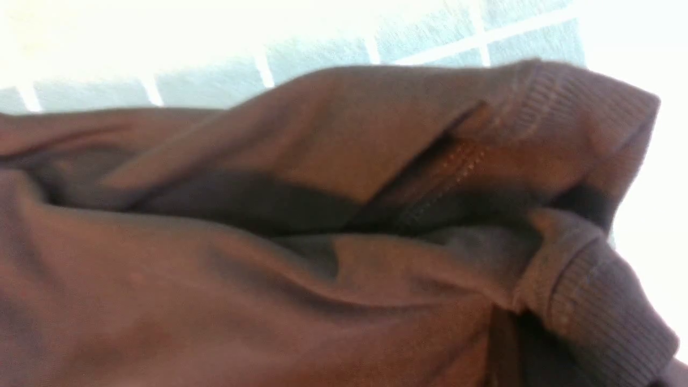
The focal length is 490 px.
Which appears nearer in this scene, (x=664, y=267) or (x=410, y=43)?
(x=410, y=43)

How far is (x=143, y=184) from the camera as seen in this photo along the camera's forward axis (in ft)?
0.58

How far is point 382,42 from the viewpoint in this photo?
21.1 centimetres

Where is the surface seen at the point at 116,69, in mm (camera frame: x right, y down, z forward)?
(-97, -55, 200)

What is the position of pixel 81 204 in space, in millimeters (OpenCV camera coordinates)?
(-103, 1, 185)

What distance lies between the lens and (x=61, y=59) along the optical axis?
0.20 meters

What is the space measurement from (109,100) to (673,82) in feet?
0.82

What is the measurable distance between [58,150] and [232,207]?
0.08 m

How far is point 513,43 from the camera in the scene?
219 mm

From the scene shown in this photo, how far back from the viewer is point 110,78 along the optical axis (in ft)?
0.66

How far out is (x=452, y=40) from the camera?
0.21m

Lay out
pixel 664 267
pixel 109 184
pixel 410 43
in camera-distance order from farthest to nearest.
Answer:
pixel 664 267
pixel 410 43
pixel 109 184

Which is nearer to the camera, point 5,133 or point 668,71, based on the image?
point 5,133

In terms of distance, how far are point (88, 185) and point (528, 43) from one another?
19.2 centimetres

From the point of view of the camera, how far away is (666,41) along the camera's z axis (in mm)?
224

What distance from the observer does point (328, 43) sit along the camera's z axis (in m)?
0.21

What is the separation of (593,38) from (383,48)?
0.10 meters

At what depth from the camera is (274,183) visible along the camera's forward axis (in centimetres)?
16.9

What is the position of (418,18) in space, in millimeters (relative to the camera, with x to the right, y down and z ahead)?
(28, -80, 211)

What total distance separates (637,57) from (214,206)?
198mm

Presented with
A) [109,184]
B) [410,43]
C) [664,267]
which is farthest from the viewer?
[664,267]

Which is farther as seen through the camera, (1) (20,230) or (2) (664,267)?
(2) (664,267)

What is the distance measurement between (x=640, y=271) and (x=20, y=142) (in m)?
0.28
